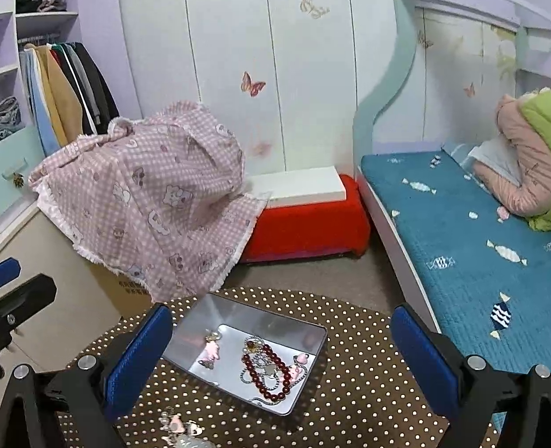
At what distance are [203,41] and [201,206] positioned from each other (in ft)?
2.736

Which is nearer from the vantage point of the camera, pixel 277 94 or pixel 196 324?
pixel 196 324

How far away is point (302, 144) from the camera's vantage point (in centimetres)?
141.2

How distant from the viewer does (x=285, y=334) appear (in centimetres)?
27.4

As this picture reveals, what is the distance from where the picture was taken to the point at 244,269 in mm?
1436

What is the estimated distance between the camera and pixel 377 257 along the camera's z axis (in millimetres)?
1377

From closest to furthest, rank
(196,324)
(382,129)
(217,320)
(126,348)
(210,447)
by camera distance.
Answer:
(126,348)
(210,447)
(196,324)
(217,320)
(382,129)

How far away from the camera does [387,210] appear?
3.346 ft

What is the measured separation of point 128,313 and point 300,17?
5.358 feet

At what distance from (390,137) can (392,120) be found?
10.2 cm

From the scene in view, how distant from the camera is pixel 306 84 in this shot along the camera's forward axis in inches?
48.28

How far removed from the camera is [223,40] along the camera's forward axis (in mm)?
1103

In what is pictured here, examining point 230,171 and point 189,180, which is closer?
point 189,180

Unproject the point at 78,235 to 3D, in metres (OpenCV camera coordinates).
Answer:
(-0.719, 0.039, 0.810)

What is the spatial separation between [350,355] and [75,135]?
124.4 centimetres

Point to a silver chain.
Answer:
(243,377)

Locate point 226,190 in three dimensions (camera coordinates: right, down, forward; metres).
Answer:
(-0.212, -0.144, 1.167)

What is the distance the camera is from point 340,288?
1.249 metres
